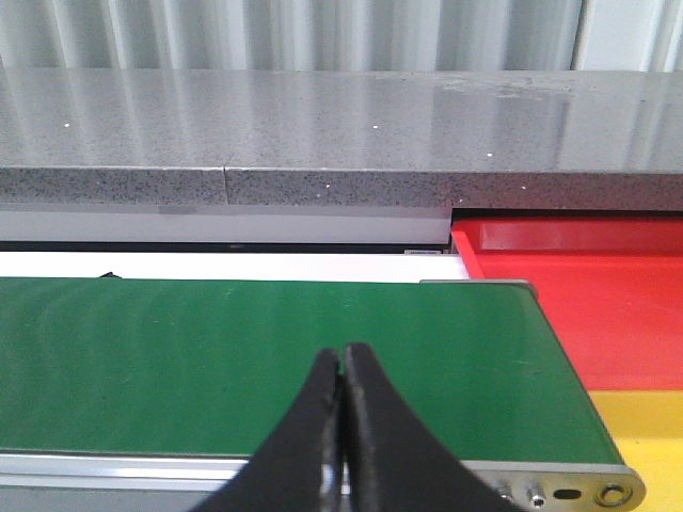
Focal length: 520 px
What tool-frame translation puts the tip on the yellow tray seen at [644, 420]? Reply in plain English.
Using the gripper's own axes, the move from the fingertips to the yellow tray is 18.3 cm right, 14.5 cm down and 17.0 cm forward.

